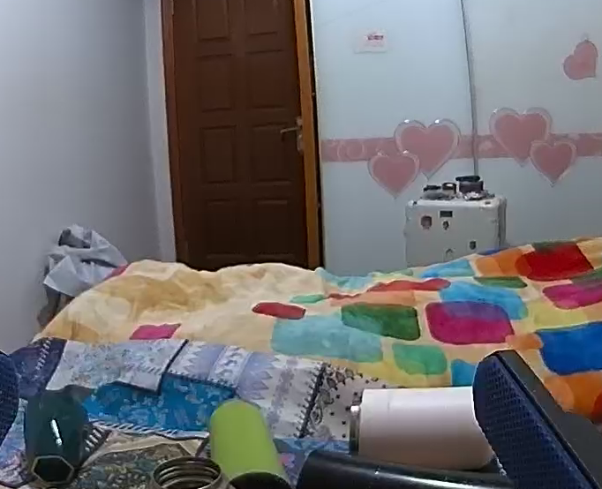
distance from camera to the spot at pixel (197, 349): 0.85 metres
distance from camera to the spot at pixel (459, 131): 2.28 metres
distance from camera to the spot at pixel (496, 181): 2.28 metres
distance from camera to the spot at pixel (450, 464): 0.47 metres
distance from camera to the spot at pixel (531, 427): 0.10 metres
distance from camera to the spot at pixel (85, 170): 2.38 metres
